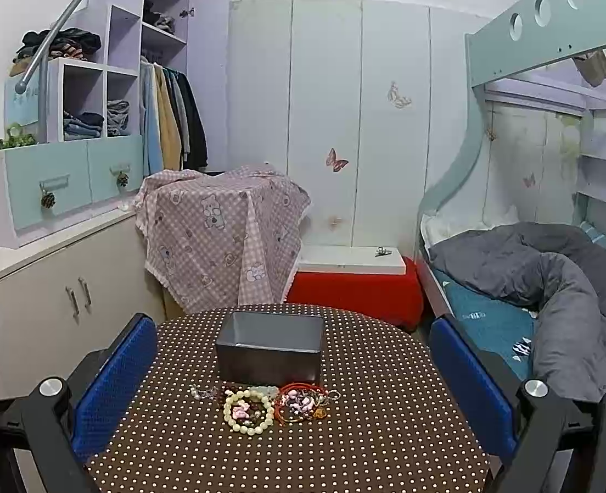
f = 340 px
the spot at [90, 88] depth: 101.6 cm.
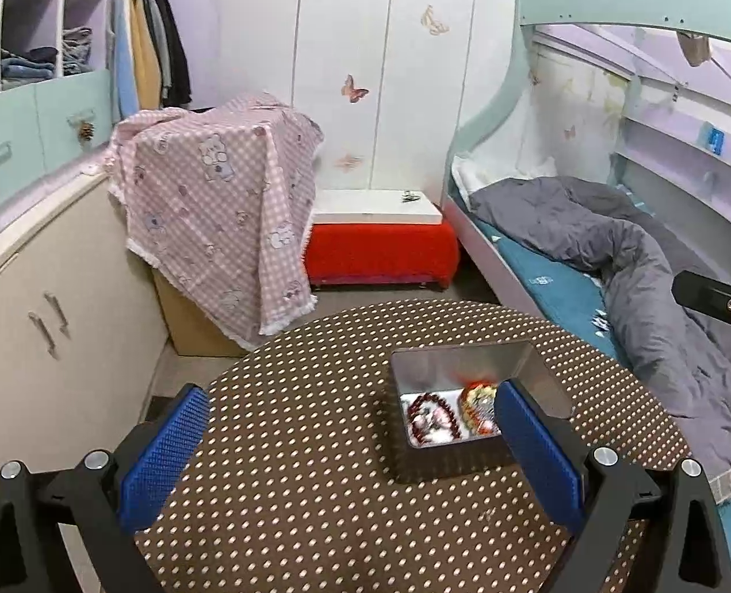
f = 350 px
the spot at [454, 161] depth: 158.5 cm.
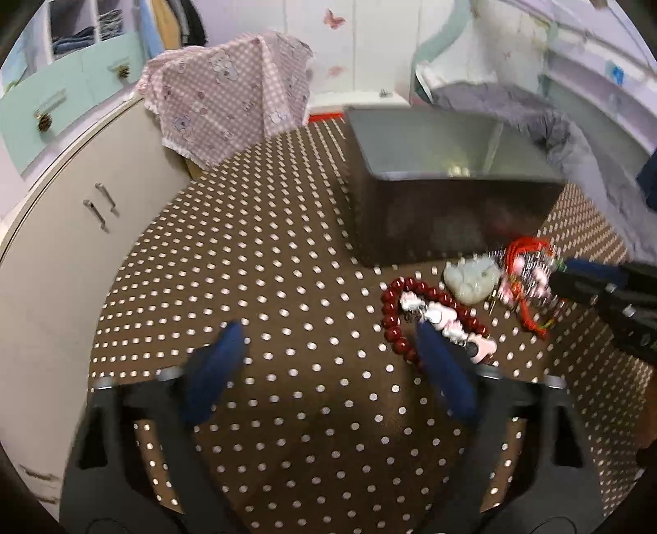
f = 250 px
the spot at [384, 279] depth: 14.9 cm.
